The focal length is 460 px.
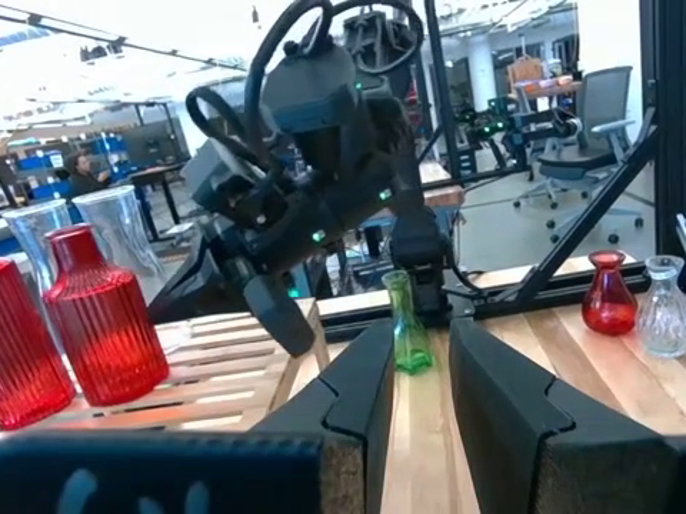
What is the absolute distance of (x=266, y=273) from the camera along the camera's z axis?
0.340 metres

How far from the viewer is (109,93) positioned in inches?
195.43

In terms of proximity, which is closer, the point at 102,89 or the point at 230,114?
the point at 230,114

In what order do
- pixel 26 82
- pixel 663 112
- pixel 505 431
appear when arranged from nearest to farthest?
pixel 505 431, pixel 663 112, pixel 26 82

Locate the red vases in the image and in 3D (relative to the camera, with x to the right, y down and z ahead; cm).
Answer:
(103, 321), at (-16.6, 4.6, 33.7)

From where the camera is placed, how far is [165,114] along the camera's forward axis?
5.236 meters

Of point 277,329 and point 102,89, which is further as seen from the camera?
point 102,89

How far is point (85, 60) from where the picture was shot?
15.806 ft

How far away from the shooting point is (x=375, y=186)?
342mm

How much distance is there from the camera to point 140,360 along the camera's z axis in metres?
0.352

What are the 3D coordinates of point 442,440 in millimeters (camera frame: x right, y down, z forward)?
(103, 190, 468)

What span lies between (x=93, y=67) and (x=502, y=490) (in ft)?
18.848

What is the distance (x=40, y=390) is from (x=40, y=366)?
0.68 inches

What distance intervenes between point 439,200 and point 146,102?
14.674 ft

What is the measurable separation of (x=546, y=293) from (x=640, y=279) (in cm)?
14.3

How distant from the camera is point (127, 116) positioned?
509.3 cm

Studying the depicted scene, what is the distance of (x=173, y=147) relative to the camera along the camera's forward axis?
17.488 feet

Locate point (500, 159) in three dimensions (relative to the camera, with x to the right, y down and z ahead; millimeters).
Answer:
(642, -397, 1828)
